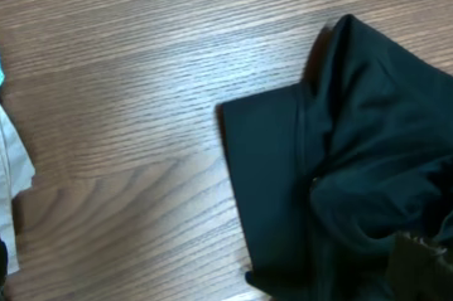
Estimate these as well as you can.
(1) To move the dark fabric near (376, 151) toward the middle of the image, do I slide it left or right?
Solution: left
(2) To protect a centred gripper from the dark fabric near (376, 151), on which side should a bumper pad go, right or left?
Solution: right
